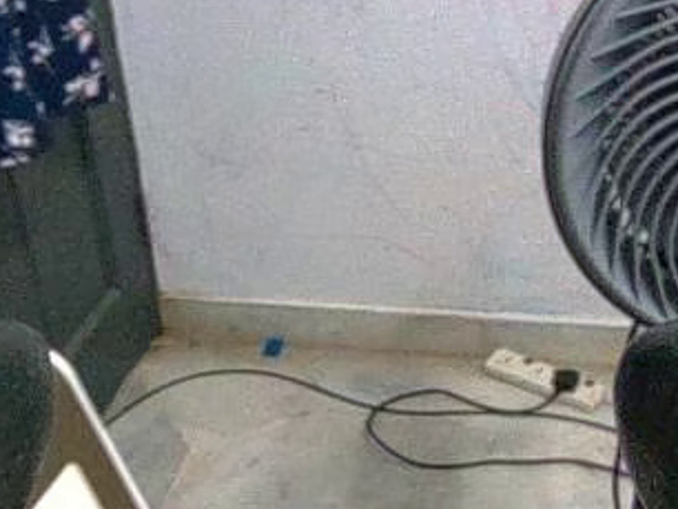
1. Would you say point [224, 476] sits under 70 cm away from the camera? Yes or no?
no
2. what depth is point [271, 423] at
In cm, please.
about 125.1 cm
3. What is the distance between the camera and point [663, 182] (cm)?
about 51.3 cm
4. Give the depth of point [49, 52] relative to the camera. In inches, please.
about 39.5 in
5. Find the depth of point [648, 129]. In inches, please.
about 19.7 in
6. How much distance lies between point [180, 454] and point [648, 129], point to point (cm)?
about 86.8 cm
